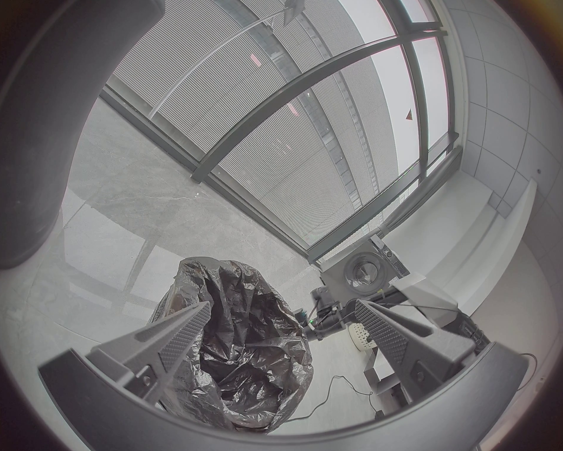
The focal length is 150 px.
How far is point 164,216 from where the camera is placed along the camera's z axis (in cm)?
45.1

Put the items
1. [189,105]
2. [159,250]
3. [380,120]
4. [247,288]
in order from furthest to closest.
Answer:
[380,120], [189,105], [159,250], [247,288]

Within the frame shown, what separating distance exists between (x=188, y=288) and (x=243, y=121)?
85.4 centimetres

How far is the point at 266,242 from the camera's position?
1072 mm

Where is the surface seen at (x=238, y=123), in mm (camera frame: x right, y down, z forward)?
(-235, -564, 738)

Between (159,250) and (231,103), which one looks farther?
(231,103)

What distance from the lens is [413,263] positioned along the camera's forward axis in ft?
4.74

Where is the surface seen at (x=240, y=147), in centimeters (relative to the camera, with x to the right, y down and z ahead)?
(-24.5, -47.1, 85.0)

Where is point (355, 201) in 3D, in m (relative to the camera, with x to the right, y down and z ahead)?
(0.770, -0.250, 1.497)

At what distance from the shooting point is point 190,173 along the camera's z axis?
30.25 inches

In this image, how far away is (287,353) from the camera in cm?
19.3

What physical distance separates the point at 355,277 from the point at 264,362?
1.55 meters

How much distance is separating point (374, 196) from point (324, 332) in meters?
1.66

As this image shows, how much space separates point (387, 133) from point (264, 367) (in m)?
1.67

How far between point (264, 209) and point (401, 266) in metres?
1.41

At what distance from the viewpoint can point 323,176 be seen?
1.18 m

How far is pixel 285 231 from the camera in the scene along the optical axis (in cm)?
143.4

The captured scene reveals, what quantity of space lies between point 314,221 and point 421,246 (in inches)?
54.93

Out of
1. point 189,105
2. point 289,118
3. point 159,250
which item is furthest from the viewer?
point 289,118

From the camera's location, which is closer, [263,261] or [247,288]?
[247,288]

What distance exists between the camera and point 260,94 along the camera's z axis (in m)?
0.70

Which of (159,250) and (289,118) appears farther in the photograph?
(289,118)

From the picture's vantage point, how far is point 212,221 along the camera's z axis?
0.69 m
